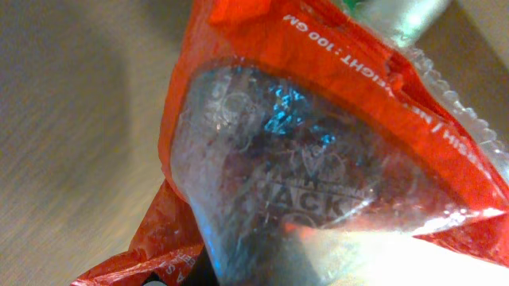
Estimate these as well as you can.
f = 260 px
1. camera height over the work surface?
around 0.226 m
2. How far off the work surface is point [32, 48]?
around 0.000 m
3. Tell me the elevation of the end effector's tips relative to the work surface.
around 0.139 m
